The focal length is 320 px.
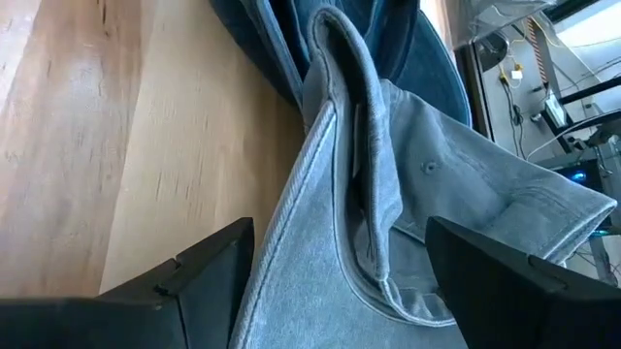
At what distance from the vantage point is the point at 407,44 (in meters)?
0.244

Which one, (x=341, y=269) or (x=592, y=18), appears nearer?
(x=341, y=269)

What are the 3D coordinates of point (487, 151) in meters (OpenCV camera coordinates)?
(0.111, -0.016, 0.205)

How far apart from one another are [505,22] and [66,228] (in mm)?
422

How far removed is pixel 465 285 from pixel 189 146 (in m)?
0.142

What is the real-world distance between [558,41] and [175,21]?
529.4 centimetres

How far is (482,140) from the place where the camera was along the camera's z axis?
0.211 meters

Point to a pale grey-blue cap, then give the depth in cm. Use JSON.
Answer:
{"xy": [426, 184], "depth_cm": 19.6}

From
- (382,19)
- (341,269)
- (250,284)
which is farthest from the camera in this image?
(382,19)

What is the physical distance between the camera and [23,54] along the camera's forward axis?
0.442ft

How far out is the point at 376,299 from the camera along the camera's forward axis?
0.139 m

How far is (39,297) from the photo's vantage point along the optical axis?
11.7 cm

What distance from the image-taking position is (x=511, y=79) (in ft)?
10.316

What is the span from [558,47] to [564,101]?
40.65 inches

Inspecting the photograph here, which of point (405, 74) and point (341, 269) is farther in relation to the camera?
point (405, 74)

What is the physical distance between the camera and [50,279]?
12.1 centimetres

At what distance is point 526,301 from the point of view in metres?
0.064

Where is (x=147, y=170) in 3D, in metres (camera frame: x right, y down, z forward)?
(-0.082, -0.003, 0.151)
